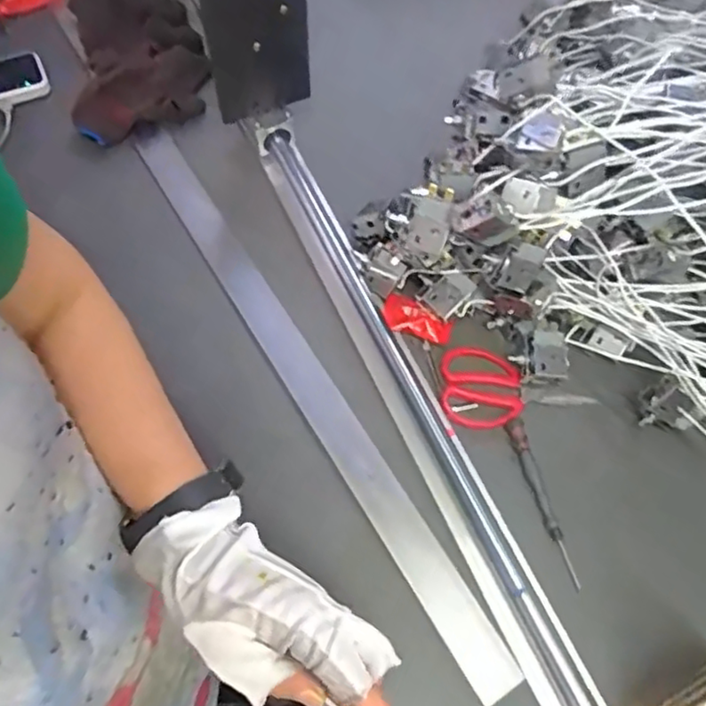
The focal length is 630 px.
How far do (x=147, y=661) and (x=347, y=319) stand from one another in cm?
32.9

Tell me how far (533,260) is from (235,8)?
349 millimetres

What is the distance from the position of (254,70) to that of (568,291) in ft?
1.200

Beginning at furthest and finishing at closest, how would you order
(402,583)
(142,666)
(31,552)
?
1. (402,583)
2. (142,666)
3. (31,552)

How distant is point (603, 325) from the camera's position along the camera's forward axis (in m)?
0.579

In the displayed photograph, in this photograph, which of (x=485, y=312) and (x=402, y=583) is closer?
(x=402, y=583)

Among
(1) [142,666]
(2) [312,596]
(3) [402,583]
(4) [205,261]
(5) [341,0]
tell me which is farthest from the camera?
(5) [341,0]

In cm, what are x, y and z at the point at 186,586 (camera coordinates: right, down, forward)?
(-8.8, 12.3, 33.2)

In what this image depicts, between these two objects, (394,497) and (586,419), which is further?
(586,419)

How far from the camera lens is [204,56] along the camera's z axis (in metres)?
0.745

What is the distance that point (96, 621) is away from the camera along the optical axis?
0.328m

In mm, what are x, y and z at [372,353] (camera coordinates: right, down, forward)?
(18, 0, 584)

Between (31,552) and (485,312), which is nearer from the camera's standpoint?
(31,552)

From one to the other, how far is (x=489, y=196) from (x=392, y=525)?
27.5 cm

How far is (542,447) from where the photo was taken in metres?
0.589

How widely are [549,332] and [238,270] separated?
30.6cm

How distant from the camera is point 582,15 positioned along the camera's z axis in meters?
0.697

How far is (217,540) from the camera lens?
343 mm

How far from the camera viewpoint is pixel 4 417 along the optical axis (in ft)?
0.843

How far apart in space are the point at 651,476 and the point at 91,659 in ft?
1.553

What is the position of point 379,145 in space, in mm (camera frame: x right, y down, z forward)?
(34, -266, 796)

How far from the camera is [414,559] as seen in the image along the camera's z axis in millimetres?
510

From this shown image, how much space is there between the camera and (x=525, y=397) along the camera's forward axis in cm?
57.9
